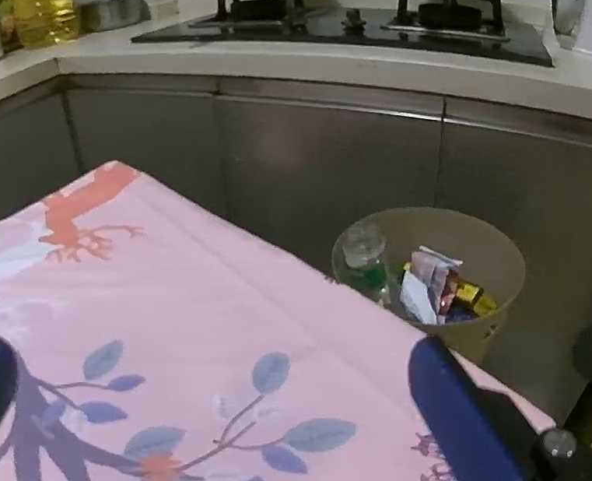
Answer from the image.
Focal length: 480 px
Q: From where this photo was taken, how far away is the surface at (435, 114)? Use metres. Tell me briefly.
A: The camera sees the surface at (435, 114) at a depth of 0.644m.
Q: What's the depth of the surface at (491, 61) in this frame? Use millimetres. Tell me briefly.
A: The surface at (491, 61) sits 614mm from the camera.
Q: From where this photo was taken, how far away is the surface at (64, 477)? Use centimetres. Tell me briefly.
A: The surface at (64, 477) appears at a camera distance of 26.3cm.
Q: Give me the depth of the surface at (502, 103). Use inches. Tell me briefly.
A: Looking through the camera, the surface at (502, 103) is about 23.4in away.
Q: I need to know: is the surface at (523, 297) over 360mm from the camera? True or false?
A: True.
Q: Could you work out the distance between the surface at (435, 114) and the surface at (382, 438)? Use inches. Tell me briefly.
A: The estimated distance from the surface at (382, 438) to the surface at (435, 114) is 18.8in.
